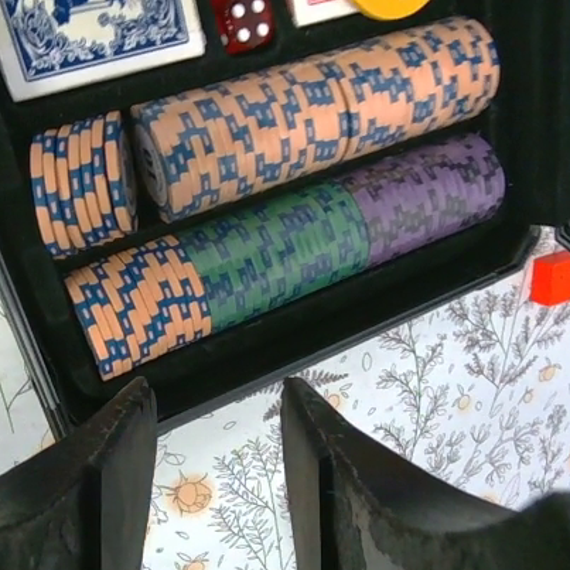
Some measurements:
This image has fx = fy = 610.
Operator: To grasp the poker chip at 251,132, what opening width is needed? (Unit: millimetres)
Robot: 37 mm
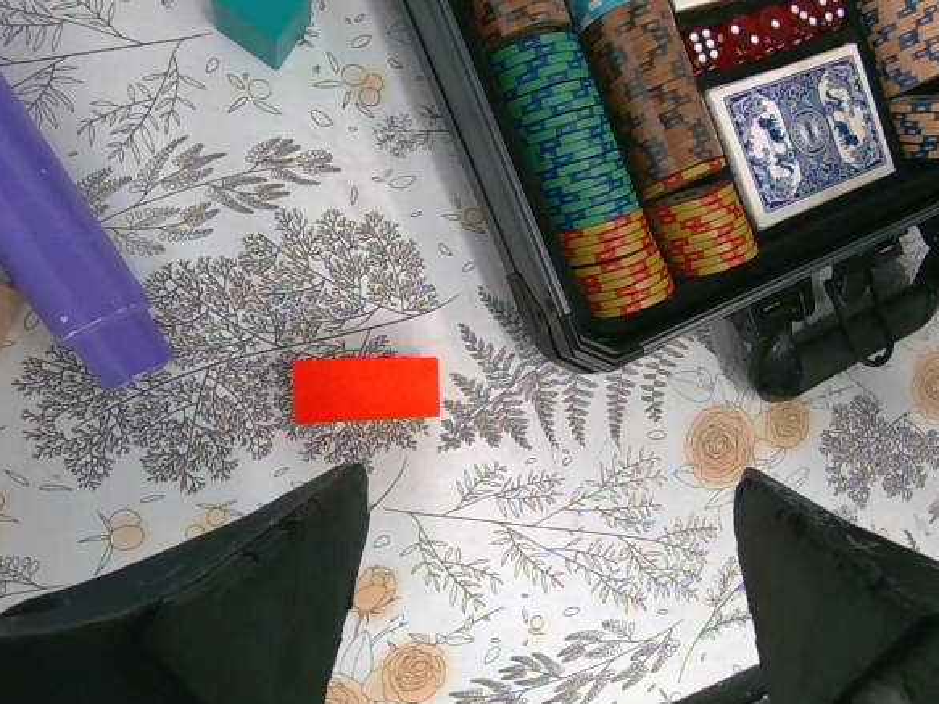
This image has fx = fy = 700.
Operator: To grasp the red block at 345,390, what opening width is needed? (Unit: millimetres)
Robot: 23 mm
